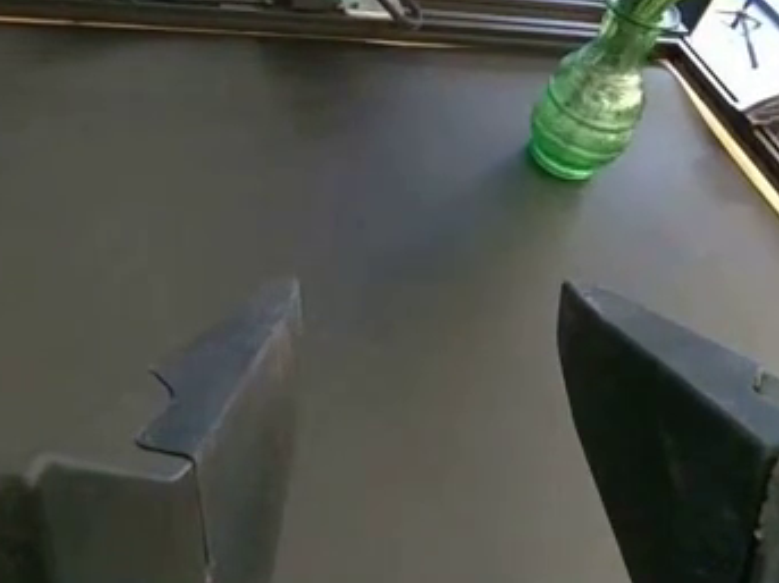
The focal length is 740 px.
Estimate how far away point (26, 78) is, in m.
0.49
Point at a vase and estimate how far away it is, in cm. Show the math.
Pixel: (589, 105)
Edges: (556, 176), (635, 18)
Apparent size = √((635 - 556)² + (176 - 18)²) = 177 px
True size ≈ 12.5 cm
Distance from the camera = focal length · true size / apparent size = 740 · 12.5 / 177 = 52.3 cm
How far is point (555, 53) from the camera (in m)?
0.68
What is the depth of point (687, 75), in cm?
70.3
